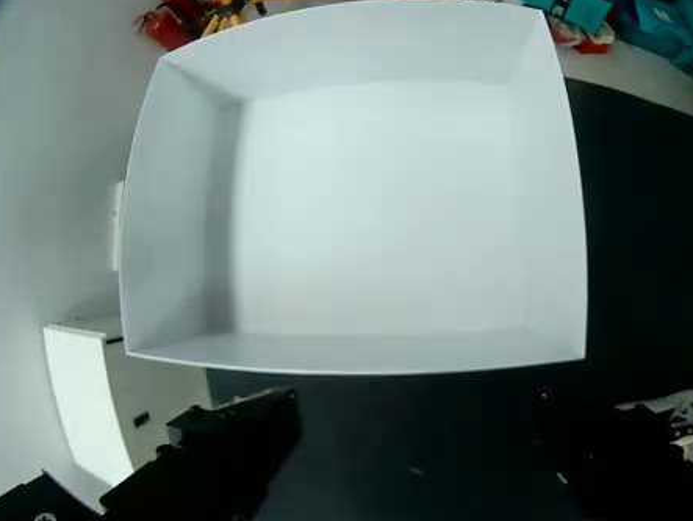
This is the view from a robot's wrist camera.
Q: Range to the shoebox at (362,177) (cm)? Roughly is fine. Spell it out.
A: Thirty-five centimetres
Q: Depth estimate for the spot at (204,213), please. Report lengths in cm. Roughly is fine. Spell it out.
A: Thirty-nine centimetres
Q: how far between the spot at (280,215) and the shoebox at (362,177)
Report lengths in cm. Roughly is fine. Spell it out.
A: Ten centimetres
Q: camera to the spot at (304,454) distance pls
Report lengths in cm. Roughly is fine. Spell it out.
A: Thirty-six centimetres
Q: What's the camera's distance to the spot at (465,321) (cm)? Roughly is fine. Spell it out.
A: Thirty-two centimetres
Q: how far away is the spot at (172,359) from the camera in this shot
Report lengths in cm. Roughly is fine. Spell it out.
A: Twenty-four centimetres
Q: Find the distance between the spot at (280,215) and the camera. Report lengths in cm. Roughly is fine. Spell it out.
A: Thirty-seven centimetres
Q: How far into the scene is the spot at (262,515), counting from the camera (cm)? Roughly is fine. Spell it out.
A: Thirty-seven centimetres
